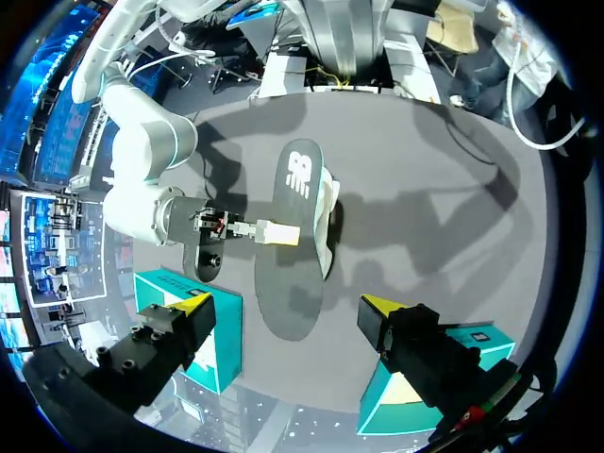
Input: Please compute the straight-line distance between the spot at (341,61) and the insole at pixel (294,269). A rough figure will do.
Output: About 82 centimetres apart.
Input: How far is the insole at pixel (294,269) from me, looking through this camera? A rough figure will do.
Output: It's about 24 centimetres away.
Input: depth check: the spot at (341,61) beyond the spot at (367,162)? (yes/no)
Output: Yes.
Input: Looking at this photo, what's the depth of the spot at (336,143)? A rough figure will do.
Output: It's about 47 centimetres away.
Input: Say the depth of the spot at (382,284). A rough figure will do.
Output: About 43 centimetres.
Input: Roughly how much farther back than the spot at (360,365) is the spot at (168,260)? A rough figure will do.
Output: The spot at (168,260) sits 19 centimetres further back.
